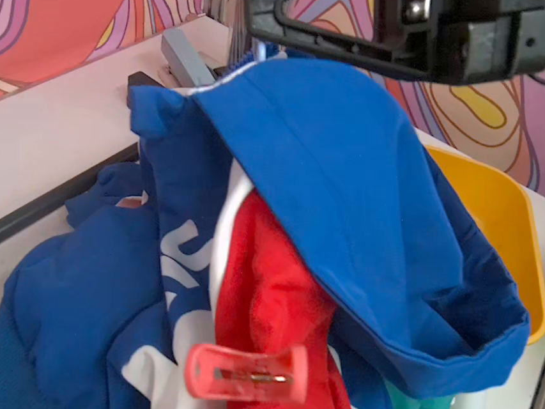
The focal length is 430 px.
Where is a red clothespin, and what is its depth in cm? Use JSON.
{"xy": [246, 372], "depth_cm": 12.9}
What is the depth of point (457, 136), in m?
0.694
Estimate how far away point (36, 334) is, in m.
0.212
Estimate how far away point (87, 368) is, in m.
0.201
